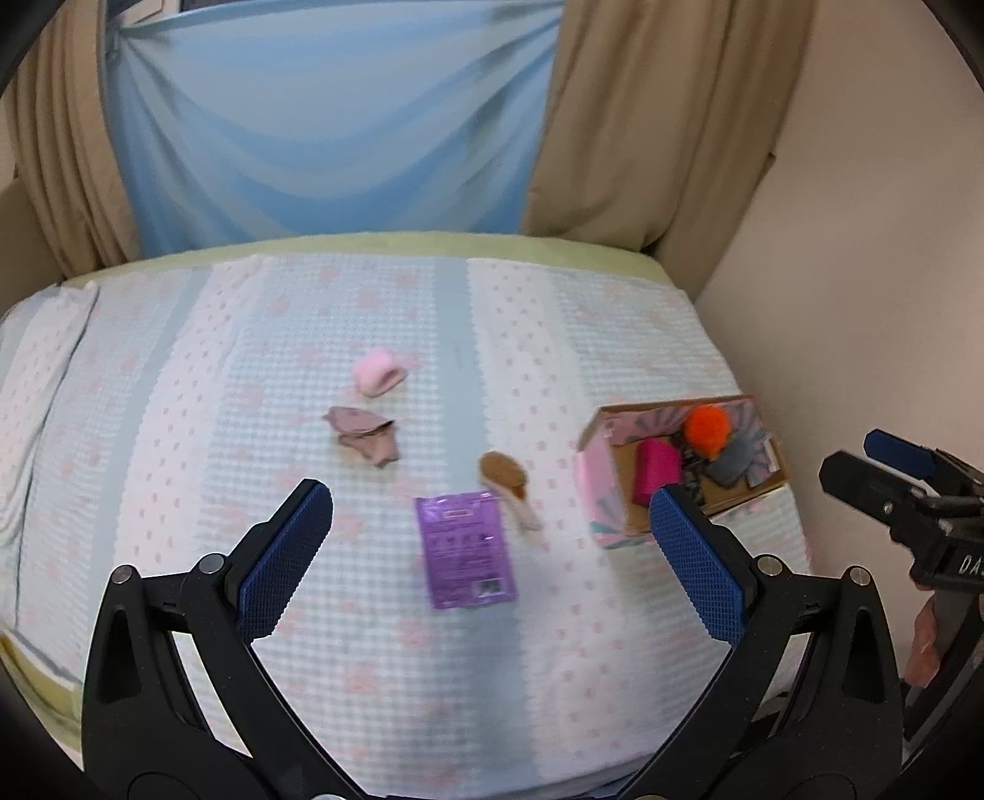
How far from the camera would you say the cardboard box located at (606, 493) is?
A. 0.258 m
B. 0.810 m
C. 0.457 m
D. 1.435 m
C
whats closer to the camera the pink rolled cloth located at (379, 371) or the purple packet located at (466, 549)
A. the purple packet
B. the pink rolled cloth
A
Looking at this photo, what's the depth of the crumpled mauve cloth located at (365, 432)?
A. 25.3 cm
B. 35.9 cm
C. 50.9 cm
C
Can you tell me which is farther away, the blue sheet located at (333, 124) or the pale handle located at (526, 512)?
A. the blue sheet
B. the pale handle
A
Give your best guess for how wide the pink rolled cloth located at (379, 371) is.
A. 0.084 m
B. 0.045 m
A
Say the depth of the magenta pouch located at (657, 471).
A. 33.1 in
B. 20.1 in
B
